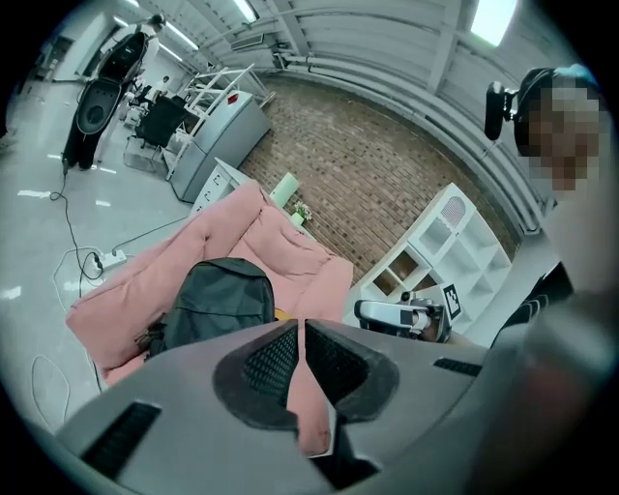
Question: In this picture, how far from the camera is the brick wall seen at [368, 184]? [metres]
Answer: ~1.3 m

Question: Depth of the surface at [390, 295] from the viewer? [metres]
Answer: ~1.2 m

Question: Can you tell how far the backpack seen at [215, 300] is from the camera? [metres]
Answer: ~0.3 m

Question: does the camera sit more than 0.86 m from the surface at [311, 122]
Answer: yep

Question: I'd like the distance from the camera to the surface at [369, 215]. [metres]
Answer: ~1.3 m

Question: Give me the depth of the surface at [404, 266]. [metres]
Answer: ~1.2 m

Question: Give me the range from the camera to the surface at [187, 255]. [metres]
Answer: ~0.3 m

